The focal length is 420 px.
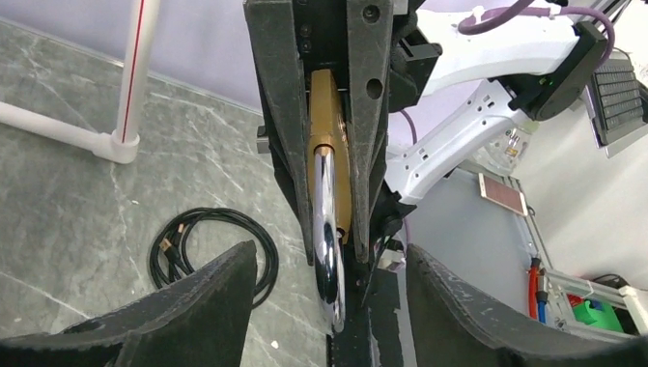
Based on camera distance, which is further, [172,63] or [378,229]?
[172,63]

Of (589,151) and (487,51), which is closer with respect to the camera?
(487,51)

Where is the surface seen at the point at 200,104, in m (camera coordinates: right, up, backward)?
(-0.213, 0.135, -0.741)

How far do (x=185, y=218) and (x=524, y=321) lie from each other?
1.802 ft

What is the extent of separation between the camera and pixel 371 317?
614mm

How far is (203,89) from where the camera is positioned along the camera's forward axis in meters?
0.769

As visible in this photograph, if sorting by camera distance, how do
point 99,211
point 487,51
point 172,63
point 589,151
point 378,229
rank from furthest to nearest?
point 589,151, point 172,63, point 378,229, point 99,211, point 487,51

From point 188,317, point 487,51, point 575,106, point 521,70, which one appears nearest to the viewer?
point 188,317

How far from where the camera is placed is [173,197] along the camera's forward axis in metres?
0.601

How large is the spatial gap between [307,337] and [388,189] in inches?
9.04

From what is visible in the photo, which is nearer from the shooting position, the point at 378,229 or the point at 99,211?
the point at 99,211

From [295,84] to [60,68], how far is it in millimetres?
615

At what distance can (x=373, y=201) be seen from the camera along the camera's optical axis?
0.204 meters

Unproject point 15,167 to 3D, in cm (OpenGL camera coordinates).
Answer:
(-37.7, 1.9, -53.0)

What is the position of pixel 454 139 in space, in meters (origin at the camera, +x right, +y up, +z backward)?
(0.169, 0.056, -0.532)

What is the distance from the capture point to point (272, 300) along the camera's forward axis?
567mm

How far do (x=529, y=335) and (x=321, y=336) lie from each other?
1.742 feet

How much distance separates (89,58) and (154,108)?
13.1 centimetres

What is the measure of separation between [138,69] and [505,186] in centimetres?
87.4

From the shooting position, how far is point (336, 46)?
0.210 metres

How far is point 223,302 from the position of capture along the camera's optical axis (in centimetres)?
10.9

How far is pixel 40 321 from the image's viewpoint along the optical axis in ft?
1.438

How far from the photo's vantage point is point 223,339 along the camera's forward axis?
0.109 metres
